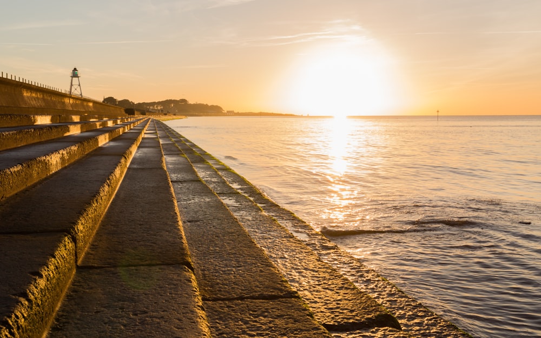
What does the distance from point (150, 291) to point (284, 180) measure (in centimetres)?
888

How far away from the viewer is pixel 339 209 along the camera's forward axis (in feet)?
21.9

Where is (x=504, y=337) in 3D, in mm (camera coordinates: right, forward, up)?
(1826, 2756, -1315)

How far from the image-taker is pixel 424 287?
345 cm

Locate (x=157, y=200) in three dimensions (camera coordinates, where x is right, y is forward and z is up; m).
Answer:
(-1.00, 3.10, -0.28)

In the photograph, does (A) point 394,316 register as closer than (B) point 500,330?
Yes

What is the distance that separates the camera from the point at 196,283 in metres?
1.85

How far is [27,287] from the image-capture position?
1262 mm

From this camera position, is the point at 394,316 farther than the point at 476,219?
No

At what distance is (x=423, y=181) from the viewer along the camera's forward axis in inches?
409

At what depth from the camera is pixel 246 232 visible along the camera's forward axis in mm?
3047

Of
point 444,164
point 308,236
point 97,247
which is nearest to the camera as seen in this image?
point 97,247

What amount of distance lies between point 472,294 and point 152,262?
302cm

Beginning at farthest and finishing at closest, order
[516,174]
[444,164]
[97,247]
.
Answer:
1. [444,164]
2. [516,174]
3. [97,247]

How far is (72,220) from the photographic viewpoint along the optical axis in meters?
1.93

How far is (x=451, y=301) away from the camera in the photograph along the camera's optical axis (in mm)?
3215

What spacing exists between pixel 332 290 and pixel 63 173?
8.78 feet

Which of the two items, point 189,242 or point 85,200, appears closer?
point 85,200

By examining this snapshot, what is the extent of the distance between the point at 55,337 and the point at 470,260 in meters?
4.32

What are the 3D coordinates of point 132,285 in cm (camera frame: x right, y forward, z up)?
(-66, 168, -55)

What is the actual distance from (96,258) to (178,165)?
240 inches

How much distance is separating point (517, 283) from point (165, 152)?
934cm

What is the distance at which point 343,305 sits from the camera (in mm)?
2127
